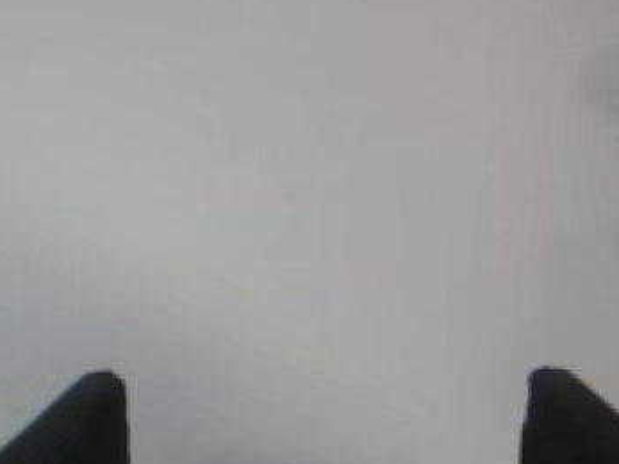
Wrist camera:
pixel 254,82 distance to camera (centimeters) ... 31.3
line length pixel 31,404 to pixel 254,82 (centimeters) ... 13.3
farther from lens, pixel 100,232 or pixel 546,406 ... pixel 100,232
